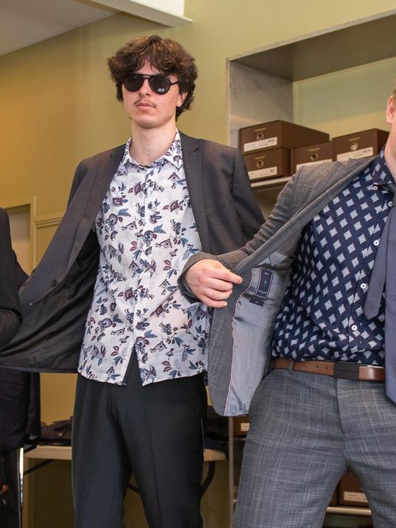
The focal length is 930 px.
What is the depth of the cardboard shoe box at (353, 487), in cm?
406.6
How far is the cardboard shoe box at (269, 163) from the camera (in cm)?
446.1
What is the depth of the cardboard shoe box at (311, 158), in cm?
437.1
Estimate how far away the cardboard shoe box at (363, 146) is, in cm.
418.0
